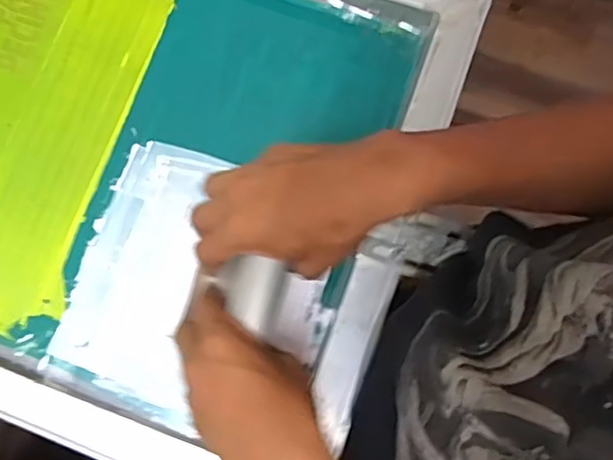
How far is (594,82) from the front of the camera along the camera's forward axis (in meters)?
1.60

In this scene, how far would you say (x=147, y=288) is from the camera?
0.48 meters

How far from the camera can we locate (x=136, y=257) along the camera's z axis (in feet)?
1.58

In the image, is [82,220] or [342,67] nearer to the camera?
[82,220]

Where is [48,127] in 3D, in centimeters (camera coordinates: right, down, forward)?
(-23.0, -9.1, 50.1)

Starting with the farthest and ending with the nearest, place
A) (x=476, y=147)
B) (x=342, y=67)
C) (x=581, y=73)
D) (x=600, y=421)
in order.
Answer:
(x=581, y=73), (x=342, y=67), (x=476, y=147), (x=600, y=421)

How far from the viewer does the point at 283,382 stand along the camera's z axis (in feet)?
1.10

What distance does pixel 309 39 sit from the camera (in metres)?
0.54

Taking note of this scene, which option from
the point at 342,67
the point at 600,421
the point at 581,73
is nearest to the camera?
the point at 600,421

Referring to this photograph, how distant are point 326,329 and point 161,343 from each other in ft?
0.44

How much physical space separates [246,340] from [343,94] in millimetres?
261

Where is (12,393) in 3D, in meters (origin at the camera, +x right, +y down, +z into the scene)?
(-0.226, 0.126, 0.420)

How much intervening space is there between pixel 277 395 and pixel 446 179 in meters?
0.15

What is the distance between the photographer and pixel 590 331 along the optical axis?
0.27 metres

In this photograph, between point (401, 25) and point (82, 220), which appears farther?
point (401, 25)

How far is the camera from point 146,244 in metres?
0.48

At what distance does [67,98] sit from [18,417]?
0.903 feet

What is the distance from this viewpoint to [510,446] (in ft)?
0.82

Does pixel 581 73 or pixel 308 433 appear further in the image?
pixel 581 73

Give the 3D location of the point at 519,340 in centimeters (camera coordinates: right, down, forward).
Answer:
(9.9, 5.5, 30.8)

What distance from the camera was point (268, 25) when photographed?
1.786 feet

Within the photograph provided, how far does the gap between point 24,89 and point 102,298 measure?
0.671 ft

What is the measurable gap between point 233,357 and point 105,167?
24.5cm
